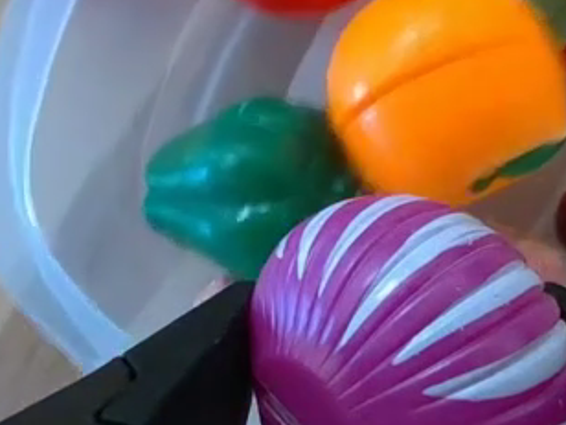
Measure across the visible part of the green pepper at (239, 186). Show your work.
Actual size ≈ 4.7 cm
Opposite edges: (175, 240), (324, 116)
Apparent size = √((324 - 175)² + (240 - 116)²) = 194 px
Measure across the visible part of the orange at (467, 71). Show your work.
Actual size ≈ 5.0 cm
Opposite edges: (351, 159), (539, 18)
Apparent size = √((539 - 351)² + (159 - 18)²) = 235 px
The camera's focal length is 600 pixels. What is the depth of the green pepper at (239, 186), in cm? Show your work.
Depth = focal length × actual size / apparent size = 600 × 4.7 / 194 = 14.5 cm
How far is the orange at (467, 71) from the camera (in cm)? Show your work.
Depth = focal length × actual size / apparent size = 600 × 5.0 / 235 = 12.8 cm
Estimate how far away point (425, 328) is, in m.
0.075
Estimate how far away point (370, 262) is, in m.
0.081
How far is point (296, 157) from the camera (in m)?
0.140
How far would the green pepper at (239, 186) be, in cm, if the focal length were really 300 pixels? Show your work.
Depth = focal length × actual size / apparent size = 300 × 4.7 / 194 = 7.3 cm
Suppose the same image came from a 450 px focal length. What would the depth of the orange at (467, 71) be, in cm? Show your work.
Depth = focal length × actual size / apparent size = 450 × 5.0 / 235 = 9.6 cm
